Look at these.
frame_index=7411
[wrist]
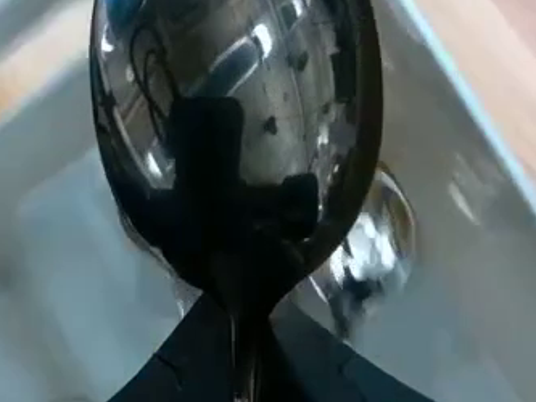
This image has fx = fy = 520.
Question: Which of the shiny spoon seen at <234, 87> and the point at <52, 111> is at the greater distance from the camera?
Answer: the point at <52, 111>

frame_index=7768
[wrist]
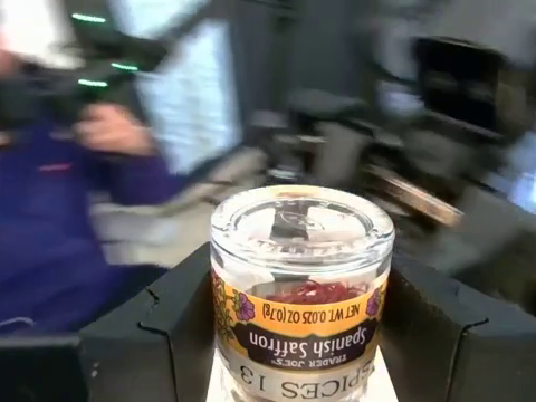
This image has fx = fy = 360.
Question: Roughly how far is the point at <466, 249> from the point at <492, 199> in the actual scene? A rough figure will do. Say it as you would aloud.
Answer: two centimetres

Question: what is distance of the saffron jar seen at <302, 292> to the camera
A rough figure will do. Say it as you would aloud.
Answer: seven centimetres

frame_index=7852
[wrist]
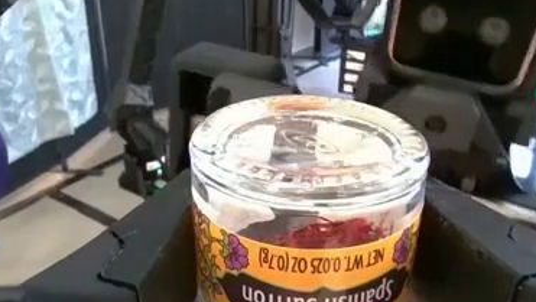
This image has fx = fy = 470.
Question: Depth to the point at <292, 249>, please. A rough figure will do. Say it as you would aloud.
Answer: seven centimetres

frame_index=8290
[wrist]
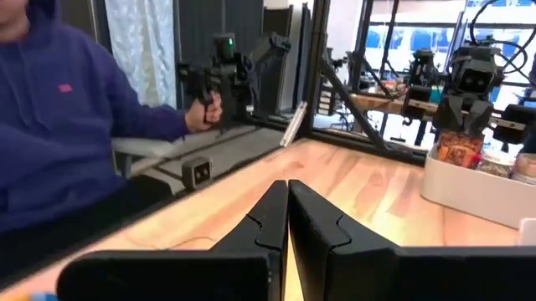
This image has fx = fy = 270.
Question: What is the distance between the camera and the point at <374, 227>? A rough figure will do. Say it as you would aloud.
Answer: forty-two centimetres

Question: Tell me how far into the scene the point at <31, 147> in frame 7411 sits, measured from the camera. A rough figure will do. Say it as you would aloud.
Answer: seventeen centimetres

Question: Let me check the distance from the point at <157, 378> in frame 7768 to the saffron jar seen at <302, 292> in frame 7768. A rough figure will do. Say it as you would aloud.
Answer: three centimetres

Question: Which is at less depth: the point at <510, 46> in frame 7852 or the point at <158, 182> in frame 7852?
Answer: the point at <510, 46> in frame 7852

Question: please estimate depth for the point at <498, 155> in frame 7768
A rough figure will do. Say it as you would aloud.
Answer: fifteen centimetres

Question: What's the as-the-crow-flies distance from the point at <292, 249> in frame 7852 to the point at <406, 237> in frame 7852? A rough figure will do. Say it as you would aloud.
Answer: two centimetres

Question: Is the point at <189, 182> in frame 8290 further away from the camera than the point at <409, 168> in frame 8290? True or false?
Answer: false

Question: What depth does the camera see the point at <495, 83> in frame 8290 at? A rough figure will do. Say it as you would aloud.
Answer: forty-five centimetres

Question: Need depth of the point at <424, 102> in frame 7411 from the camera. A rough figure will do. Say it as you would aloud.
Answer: sixteen centimetres

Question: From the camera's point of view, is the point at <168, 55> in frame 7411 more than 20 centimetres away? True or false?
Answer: false

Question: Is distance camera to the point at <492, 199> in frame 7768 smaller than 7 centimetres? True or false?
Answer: false

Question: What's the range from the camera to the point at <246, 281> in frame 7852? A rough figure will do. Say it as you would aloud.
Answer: seven centimetres

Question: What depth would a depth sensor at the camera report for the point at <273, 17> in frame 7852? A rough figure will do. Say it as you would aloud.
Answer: fifty centimetres

